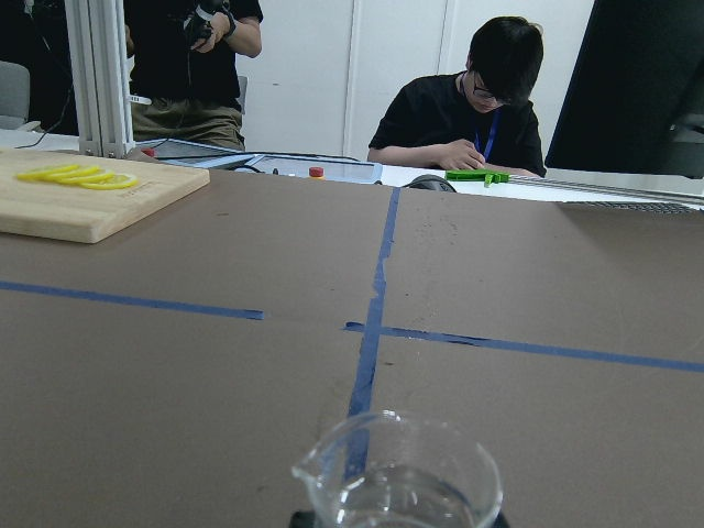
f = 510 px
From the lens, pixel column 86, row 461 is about eight inches away.
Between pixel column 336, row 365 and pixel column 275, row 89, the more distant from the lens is pixel column 275, row 89.
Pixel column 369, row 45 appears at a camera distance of ninety-four inches.
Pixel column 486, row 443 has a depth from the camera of nine inches.
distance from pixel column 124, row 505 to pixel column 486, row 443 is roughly six inches
